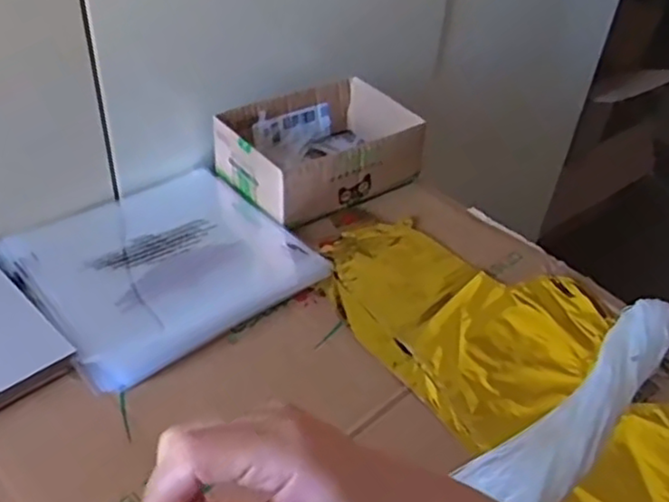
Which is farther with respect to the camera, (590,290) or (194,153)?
(194,153)

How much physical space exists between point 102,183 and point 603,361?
0.499 metres

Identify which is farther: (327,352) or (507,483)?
(327,352)

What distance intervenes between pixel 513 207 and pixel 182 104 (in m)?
0.848

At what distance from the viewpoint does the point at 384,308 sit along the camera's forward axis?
60.0 cm

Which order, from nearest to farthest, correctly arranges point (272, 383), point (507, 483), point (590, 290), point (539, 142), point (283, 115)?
1. point (507, 483)
2. point (272, 383)
3. point (590, 290)
4. point (283, 115)
5. point (539, 142)

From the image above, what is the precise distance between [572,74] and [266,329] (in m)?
0.909

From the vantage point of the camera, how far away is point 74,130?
68.0 cm

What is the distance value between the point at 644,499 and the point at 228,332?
340 mm

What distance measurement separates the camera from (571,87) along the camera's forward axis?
125.5 cm

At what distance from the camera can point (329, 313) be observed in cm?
59.0

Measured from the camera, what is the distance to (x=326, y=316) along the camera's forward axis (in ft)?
1.931

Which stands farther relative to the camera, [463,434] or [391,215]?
[391,215]

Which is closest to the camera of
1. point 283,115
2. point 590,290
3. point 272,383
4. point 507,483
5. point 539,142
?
point 507,483

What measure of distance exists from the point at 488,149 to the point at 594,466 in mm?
908

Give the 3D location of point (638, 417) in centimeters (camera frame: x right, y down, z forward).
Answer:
(24.5, 13.4, 54.3)

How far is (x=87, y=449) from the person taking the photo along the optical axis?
1.573 ft

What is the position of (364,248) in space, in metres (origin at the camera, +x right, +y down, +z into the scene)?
(0.029, -0.002, 0.662)

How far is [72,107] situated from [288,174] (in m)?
0.226

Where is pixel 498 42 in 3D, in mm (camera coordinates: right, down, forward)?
(285, -363, 1188)

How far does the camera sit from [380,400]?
52.7cm

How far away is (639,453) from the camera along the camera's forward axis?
1.711ft

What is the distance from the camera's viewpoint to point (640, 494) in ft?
1.619
